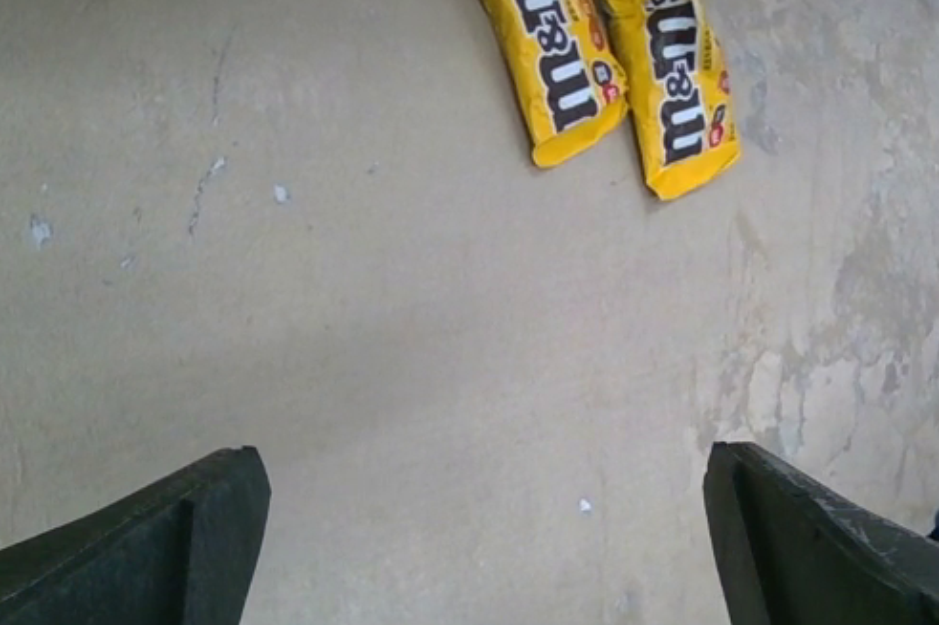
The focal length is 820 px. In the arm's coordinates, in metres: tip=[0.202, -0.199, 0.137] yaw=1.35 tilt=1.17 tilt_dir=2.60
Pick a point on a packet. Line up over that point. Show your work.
Packet: pixel (567, 69)
Going straight down, the gripper lands at: (249, 484)
Offset right in the picture: about 0.104 m
Offset up in the picture: about 0.165 m
Picture right, in the arm's axes = (cos(yaw), sin(yaw)) = (cos(1.35), sin(1.35)) = (0.219, 0.976)
Picture up, in the arm's axes = (-sin(yaw), cos(yaw)) = (-0.976, 0.219)
Move = offset right * picture right + offset up * picture up = 0.104 * (0.219, 0.976) + 0.165 * (-0.976, 0.219) = (-0.138, 0.138) m
Target = tip + move = (0.202, -0.199) + (-0.138, 0.138) = (0.064, -0.061) m
Distance to move = sqrt((-0.138)^2 + 0.138^2) = 0.195 m
Lined up before the move (within 0.02 m)? 0.195 >= 0.02, so no
